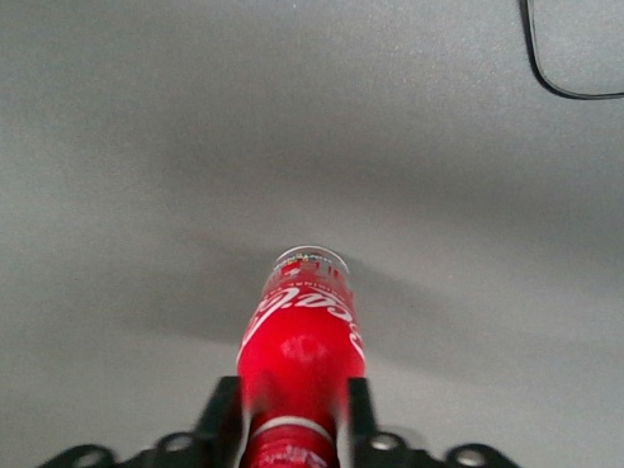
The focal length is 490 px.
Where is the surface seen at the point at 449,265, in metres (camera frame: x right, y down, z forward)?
(0.084, 0.019, 0.296)

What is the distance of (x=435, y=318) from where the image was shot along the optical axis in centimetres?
30.3

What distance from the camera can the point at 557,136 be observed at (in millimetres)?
280

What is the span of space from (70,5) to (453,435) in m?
0.348

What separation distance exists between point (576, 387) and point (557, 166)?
0.144m

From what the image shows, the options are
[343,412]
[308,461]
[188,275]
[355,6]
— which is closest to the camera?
[308,461]

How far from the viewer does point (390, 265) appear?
0.297 meters

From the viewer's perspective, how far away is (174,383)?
12.39 inches

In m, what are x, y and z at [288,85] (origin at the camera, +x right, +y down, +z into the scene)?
(-0.013, -0.084, 0.277)

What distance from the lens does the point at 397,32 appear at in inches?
10.63

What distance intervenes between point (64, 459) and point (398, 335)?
231 millimetres

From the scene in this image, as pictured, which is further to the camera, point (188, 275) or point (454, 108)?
point (188, 275)

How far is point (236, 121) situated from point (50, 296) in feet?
0.525

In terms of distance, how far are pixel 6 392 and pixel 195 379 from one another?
0.411 feet

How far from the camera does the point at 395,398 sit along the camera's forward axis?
12.36 inches

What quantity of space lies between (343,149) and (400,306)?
10.2 cm

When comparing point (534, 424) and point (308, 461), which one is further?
point (534, 424)

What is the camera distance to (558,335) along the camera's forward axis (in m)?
0.304

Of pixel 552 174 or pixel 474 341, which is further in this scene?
pixel 474 341

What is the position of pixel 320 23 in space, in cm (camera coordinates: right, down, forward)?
(0.5, -11.6, 27.0)

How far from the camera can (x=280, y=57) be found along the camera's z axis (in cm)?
27.4

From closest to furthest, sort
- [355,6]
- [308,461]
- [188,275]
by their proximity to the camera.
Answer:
[308,461], [355,6], [188,275]

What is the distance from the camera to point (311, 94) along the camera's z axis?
0.278 m
